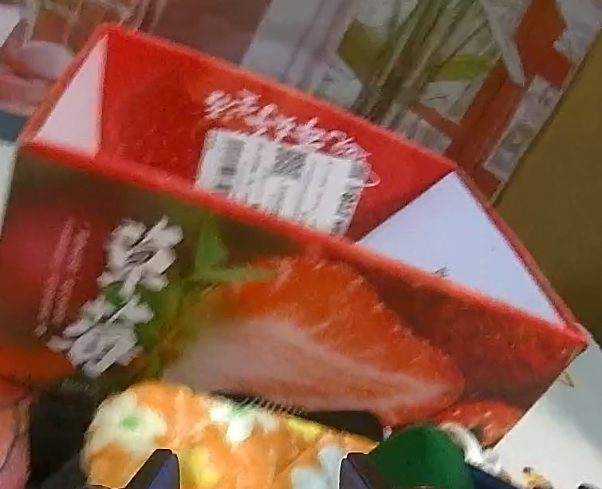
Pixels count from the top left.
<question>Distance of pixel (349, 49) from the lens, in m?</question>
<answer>0.688 metres</answer>
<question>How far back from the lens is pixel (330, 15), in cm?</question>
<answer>66.2 centimetres</answer>
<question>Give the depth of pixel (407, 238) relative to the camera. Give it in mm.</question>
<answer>483 millimetres</answer>
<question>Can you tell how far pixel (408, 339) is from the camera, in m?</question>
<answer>0.286 metres</answer>
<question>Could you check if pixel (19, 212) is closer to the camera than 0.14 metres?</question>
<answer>nope</answer>
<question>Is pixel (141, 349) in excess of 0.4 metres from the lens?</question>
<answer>nope</answer>
